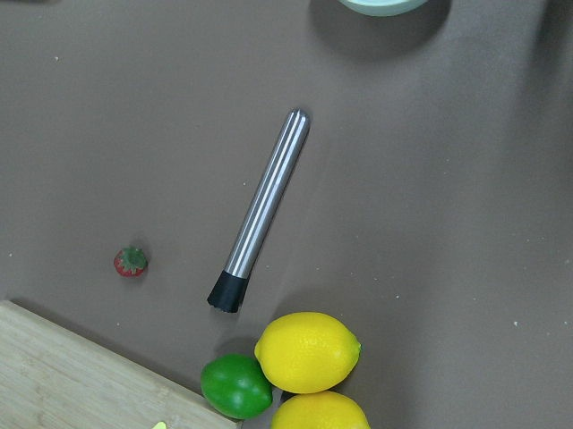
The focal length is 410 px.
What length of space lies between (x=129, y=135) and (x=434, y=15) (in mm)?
341

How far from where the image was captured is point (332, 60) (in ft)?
1.342

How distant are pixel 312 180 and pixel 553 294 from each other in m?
0.229

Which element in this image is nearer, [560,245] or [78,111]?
[560,245]

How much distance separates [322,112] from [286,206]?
0.329ft

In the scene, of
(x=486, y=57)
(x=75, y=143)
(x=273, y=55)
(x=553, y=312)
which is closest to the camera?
(x=553, y=312)

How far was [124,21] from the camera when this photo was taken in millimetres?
485

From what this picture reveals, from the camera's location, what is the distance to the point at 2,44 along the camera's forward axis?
53.9 centimetres

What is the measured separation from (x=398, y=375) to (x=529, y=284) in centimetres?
13.6

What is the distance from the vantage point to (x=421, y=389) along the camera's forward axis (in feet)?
1.190

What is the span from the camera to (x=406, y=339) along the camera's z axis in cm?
36.9

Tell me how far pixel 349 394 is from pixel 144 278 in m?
0.243

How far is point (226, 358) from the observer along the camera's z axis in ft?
1.259

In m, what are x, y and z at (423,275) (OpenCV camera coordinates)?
(0.122, 0.056, 0.369)

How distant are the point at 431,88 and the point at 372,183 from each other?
10.2cm

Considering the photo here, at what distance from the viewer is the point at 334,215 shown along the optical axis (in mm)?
396

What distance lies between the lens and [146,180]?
45.9 cm

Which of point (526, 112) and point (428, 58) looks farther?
point (428, 58)

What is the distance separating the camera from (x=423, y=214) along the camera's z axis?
0.374 meters

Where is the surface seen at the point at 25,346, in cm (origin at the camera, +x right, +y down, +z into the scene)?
(-29.8, 15.2, 47.0)

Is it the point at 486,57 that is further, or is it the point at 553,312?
the point at 486,57

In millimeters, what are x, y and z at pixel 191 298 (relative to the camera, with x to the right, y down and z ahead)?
(-100, 89, 431)

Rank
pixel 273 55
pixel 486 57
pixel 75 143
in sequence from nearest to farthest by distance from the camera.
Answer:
pixel 486 57 → pixel 273 55 → pixel 75 143
